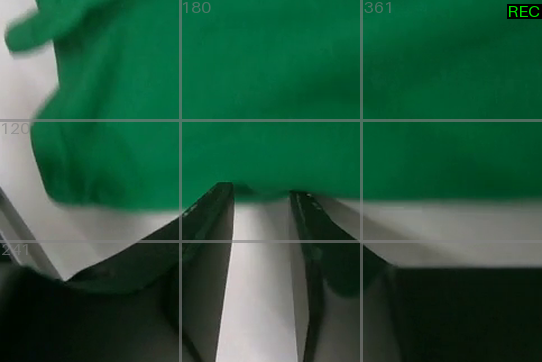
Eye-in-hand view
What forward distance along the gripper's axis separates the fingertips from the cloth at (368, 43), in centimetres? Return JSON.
{"value_cm": 1.5}
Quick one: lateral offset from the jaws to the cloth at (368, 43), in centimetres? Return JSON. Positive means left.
{"left_cm": -3.0}
